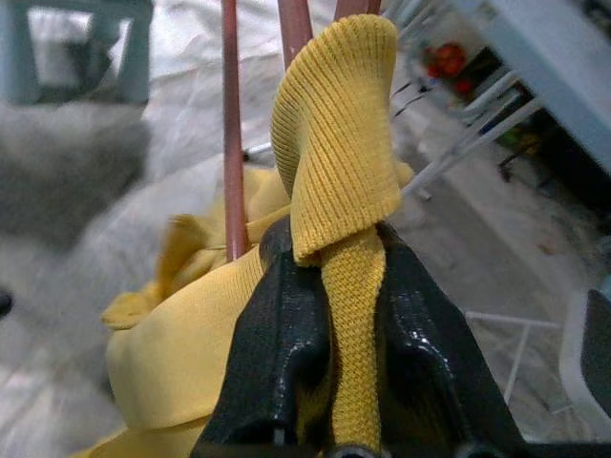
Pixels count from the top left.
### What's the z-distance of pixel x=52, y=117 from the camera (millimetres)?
910 millimeters, roughly.

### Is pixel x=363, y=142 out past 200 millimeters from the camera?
No.

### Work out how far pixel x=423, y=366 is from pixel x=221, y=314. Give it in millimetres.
My estimate is 70 millimeters.

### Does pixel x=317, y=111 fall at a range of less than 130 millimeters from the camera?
Yes.

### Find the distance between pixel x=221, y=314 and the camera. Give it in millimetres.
Maybe 112 millimeters.

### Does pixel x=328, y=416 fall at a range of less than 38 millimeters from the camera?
No.

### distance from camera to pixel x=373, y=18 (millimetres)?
Roughly 65 millimeters.

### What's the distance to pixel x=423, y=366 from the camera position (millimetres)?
I'd say 56 millimeters.

